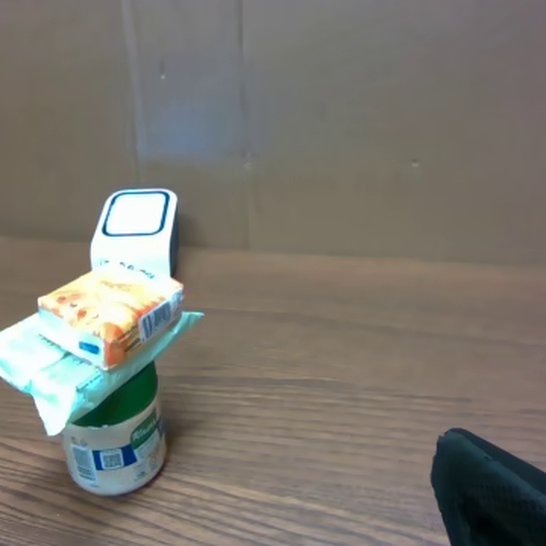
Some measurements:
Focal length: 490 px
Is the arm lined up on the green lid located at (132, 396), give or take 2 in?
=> no
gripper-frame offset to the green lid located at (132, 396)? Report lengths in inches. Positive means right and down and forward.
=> -1.6, 4.6, 6.3
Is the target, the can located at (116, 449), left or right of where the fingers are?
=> left
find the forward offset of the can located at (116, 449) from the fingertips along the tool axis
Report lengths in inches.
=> 5.9
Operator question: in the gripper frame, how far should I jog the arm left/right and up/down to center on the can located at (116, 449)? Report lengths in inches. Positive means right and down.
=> -2.0, 5.8
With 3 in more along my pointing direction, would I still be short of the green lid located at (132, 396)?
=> yes
